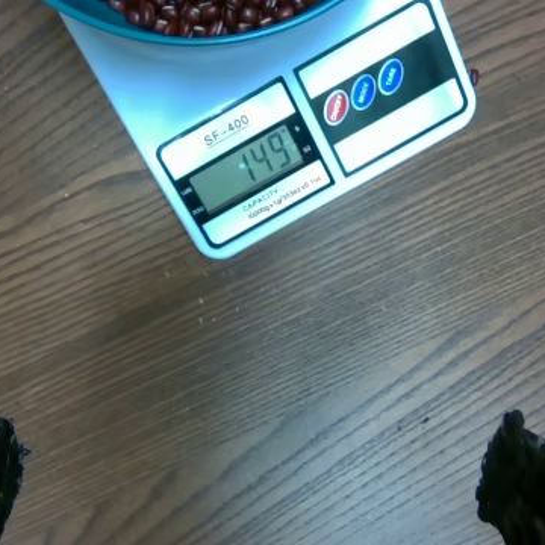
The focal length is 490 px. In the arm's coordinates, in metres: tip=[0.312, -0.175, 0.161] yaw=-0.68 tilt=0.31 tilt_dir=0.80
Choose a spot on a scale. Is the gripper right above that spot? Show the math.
Scale: at (270, 120)
Where the gripper would land: (251, 291)
Gap right in the image ~ 0.008 m
Gap up in the image ~ 0.085 m
Image right, in the arm's axes = (cos(yaw), sin(yaw)) = (cos(-0.68), sin(-0.68)) = (0.778, -0.629)
Image up, in the arm's axes = (-sin(yaw), cos(yaw)) = (0.629, 0.778)
Move = gap right * image right + gap up * image up = 0.008 * (0.778, -0.629) + 0.085 * (0.629, 0.778) = (0.060, 0.061) m
Target = tip + move = (0.312, -0.175) + (0.060, 0.061) = (0.372, -0.114) m
Distance to move = sqrt(0.060**2 + 0.061**2) = 0.086 m
Lined up (within 0.02 m)? 0.086 >= 0.02, so no
